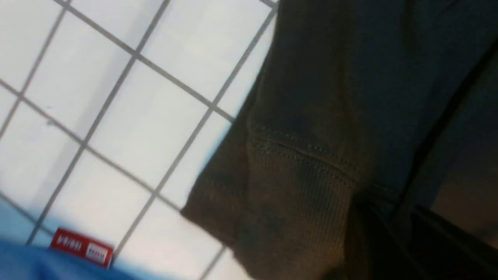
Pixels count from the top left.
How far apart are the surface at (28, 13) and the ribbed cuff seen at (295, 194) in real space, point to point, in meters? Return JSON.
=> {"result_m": 0.136}
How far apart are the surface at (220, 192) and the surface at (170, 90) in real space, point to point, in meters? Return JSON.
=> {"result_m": 0.046}
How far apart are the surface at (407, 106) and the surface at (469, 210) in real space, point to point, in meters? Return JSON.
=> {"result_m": 0.044}
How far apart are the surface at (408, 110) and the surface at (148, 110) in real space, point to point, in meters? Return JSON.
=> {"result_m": 0.099}
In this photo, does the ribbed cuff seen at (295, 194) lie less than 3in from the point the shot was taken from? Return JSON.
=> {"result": false}
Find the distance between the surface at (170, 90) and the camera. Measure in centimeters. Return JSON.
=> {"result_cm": 14.4}
